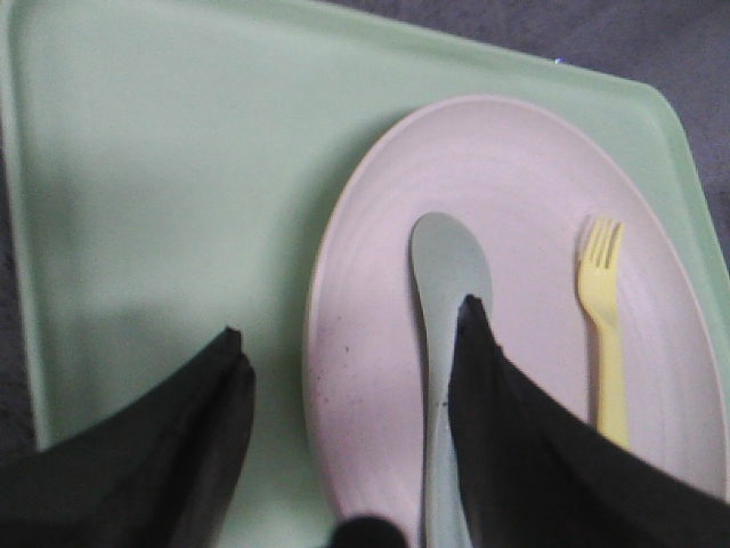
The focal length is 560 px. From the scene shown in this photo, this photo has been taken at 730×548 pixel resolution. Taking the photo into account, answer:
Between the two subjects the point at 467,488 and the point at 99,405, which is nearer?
the point at 467,488

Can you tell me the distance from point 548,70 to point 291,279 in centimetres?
19.9

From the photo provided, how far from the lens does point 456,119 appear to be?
8.99 inches

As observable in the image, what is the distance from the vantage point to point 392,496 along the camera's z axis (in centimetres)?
19.2

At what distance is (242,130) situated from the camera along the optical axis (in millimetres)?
196

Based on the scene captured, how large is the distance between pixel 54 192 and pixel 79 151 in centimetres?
1.7

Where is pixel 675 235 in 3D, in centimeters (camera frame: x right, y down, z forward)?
(19.7, -0.8, 35.9)

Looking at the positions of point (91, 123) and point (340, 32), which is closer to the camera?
point (91, 123)

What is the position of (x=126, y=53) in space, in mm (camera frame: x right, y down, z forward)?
(-76, -62, 179)

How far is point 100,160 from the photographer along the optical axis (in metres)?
0.17

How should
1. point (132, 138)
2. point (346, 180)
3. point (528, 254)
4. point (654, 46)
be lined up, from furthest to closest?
point (654, 46)
point (528, 254)
point (346, 180)
point (132, 138)

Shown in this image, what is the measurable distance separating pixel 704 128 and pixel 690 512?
45.1 centimetres

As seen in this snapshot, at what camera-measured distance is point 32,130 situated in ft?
0.50

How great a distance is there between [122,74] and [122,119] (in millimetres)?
15

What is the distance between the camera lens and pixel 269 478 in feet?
0.56

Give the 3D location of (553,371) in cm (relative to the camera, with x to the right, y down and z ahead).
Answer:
(8.6, 5.6, 25.7)

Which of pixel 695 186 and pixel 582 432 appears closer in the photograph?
pixel 582 432

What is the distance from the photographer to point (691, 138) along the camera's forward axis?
0.42 metres

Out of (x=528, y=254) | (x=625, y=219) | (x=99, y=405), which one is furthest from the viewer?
(x=625, y=219)

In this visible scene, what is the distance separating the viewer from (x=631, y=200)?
0.28 m

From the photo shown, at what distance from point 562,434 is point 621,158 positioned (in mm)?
304

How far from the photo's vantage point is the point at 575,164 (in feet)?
0.90

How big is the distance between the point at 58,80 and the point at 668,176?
14.11 inches
